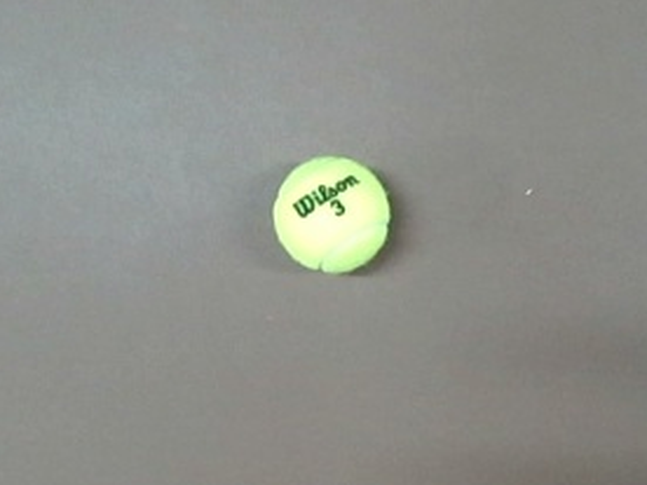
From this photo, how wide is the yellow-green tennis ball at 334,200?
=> 0.067 m
